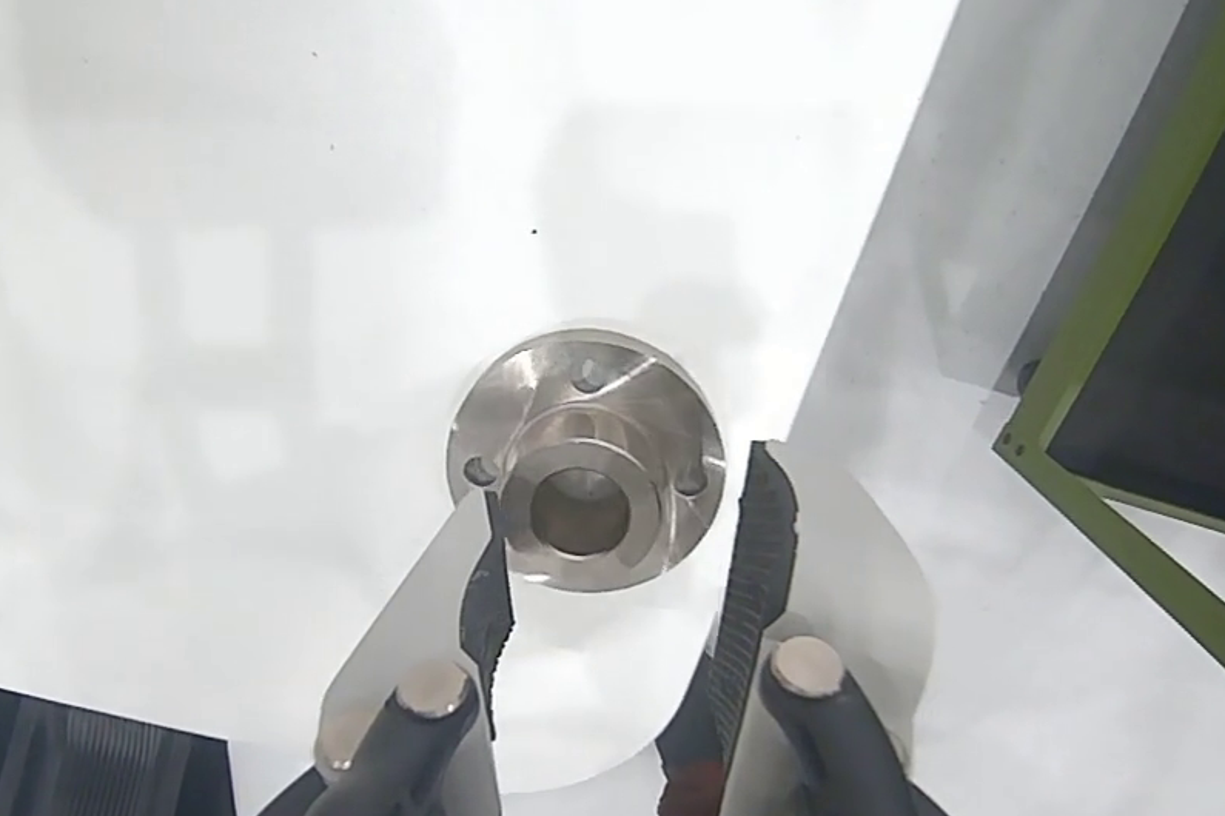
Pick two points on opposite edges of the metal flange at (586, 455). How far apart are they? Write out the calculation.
True size ≈ 5.4 cm
Endpoints: (503, 352), (675, 564)
Size in the image = √((675 - 503)² + (564 - 352)²) = 273 px
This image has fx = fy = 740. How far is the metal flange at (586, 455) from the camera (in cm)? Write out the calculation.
Distance from the camera = focal length × true size / size in the image = 740 × 5.4 / 273 = 14.6 cm
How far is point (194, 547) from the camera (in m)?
0.17
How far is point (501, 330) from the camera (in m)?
0.14
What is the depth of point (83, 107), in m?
0.13
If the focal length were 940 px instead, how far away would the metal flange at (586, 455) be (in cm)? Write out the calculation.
Distance from the camera = focal length × true size / size in the image = 940 × 5.4 / 273 = 18.6 cm
